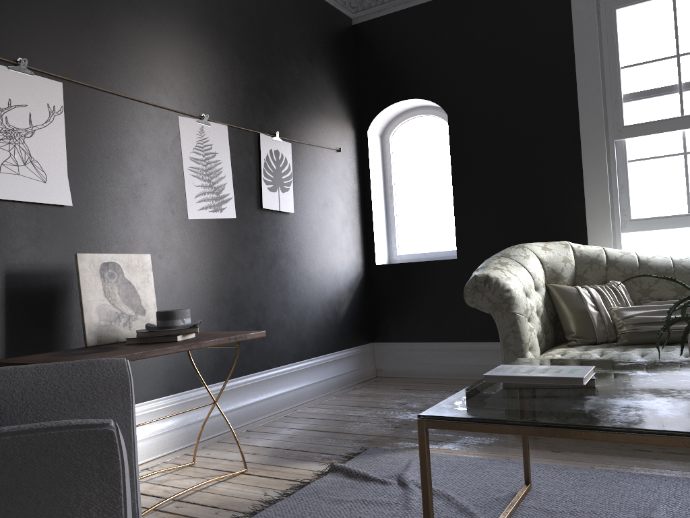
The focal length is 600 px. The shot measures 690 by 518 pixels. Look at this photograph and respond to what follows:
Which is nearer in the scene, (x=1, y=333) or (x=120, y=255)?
(x=1, y=333)

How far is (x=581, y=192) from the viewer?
4.86 m

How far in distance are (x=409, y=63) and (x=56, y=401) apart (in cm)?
500

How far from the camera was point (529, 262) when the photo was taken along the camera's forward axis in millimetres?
3967

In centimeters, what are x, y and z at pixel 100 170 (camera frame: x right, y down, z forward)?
(-134, -55, 327)

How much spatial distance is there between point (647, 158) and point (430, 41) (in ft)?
7.16

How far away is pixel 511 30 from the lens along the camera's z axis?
202 inches

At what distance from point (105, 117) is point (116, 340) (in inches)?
50.5

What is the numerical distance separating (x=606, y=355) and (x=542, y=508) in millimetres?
1328

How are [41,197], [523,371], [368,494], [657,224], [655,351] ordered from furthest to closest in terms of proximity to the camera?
[657,224] → [655,351] → [41,197] → [368,494] → [523,371]

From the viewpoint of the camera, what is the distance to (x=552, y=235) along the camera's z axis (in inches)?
196

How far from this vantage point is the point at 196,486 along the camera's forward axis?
2764 millimetres

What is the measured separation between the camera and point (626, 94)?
4605 millimetres

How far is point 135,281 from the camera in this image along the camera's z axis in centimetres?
306

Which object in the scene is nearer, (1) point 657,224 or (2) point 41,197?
(2) point 41,197

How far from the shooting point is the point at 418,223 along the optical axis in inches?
235

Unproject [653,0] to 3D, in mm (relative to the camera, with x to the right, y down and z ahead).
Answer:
(2321, -2031, 4488)

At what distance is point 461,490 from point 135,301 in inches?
71.6

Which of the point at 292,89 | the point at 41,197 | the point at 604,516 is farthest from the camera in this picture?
the point at 292,89

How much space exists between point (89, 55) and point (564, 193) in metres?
3.65

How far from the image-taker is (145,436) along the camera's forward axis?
3392mm

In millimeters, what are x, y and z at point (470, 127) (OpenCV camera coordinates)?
(1119, -1280, 5321)

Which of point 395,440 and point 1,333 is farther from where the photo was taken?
point 395,440
